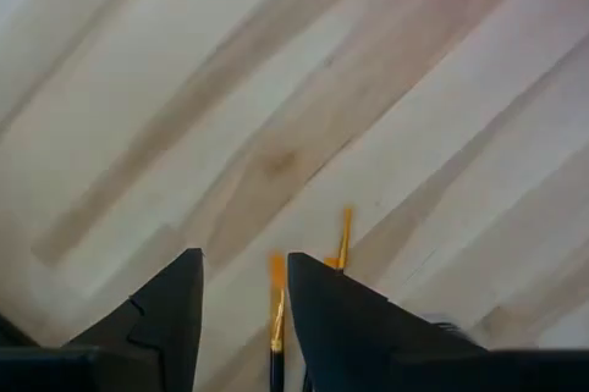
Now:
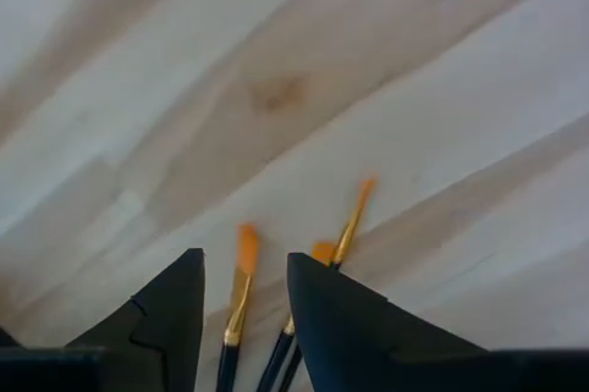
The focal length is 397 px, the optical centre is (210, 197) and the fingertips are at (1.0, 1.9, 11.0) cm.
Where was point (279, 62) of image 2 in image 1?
[278, 143]
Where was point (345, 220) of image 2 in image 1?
[339, 237]
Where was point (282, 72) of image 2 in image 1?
[282, 148]
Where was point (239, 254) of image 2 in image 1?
[272, 276]
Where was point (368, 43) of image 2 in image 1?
[330, 124]
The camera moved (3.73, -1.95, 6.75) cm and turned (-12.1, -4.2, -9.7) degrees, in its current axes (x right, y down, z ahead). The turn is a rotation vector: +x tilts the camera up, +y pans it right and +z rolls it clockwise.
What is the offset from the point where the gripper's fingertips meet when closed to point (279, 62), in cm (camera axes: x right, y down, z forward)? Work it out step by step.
In image 1: (278, 143)
Lens distortion: small
With the camera's turn undone = (278, 143) rotated by (12.1, 4.2, 9.7) degrees = (329, 68)
Shift in x = 329 - 279 = 50 px
Pixels from centre = 329 - 210 = 119 px
Depth = (focal length * move right - pixels from centre * move ahead) / shift = (397 * 3.73 - 119 * 6.75) / 50 = (1480.81 - 803.25) / 50 = 677.56 / 50 = 13.6 cm
Right of the camera = (x - centre x) * depth / focal length = (279 - 210) * 13.6 / 397 = 2.4 cm
Down from the camera = (y - centre y) * depth / focal length = (62 - 197) * 13.6 / 397 = -4.6 cm
Offset = (right, down, depth) - fingertips = (2.4, -4.6, 13.6) - (1.0, 1.9, 11.0) = (1.4, -6.5, 2.6) cm
Between the fingers? no
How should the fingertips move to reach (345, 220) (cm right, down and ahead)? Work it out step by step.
In image 1: (339, 237)
Lens distortion: small
With the camera's turn undone = (339, 237) rotated by (12.1, 4.2, 9.7) degrees = (370, 177)
Shift in y = 177 - 220 = -43 px
Pixels from centre = 177 - 197 = -20 px
Depth = (focal length * move down - pixels from centre * move ahead) / shift = (397 * (-1.95) - (-20) * 6.75) / (-43) = (-774.15 - (-135)) / (-43) = -639.15 / (-43) = 14.9 cm
Right of the camera = (x - centre x) * depth / focal length = (345 - 210) * 14.9 / 397 = 5.1 cm
Down from the camera = (y - centre y) * depth / focal length = (220 - 197) * 14.9 / 397 = 0.9 cm
Offset = (right, down, depth) - fingertips = (5.1, 0.9, 14.9) - (1.0, 1.9, 11.0) = (4.1, -1.0, 3.9) cm
Between the fingers? no
